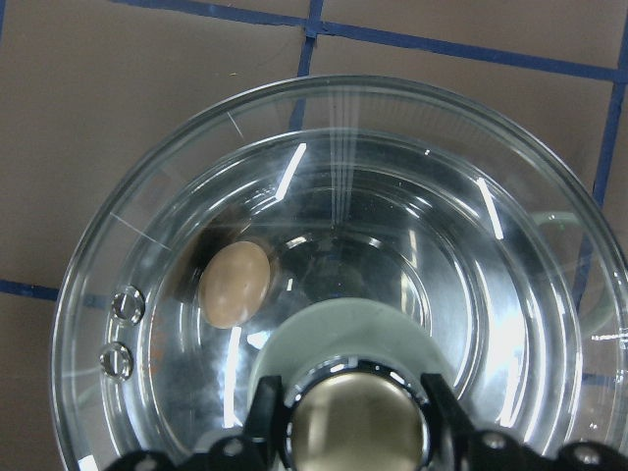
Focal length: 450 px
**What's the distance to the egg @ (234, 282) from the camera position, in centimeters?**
It's 25.7 cm away.

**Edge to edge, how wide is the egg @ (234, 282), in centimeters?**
3.9 cm

